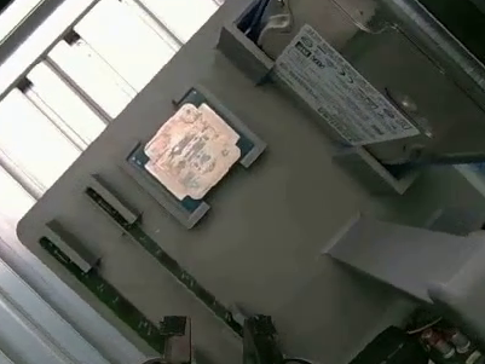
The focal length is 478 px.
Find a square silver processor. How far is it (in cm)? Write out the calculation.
Location: (194, 154)
Opposite edges: (162, 185), (222, 118)
Size in pixels = √((222 - 162)² + (185 - 118)²) = 90 px
Actual size ≈ 4.9 cm
Distance = focal length × actual size / size in pixels = 478 × 4.9 / 90 = 26.0 cm
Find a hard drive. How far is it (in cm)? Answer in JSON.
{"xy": [391, 73], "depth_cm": 16.5}
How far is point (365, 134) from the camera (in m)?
0.228
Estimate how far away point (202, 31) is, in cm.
27.7
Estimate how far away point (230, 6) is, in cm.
27.8
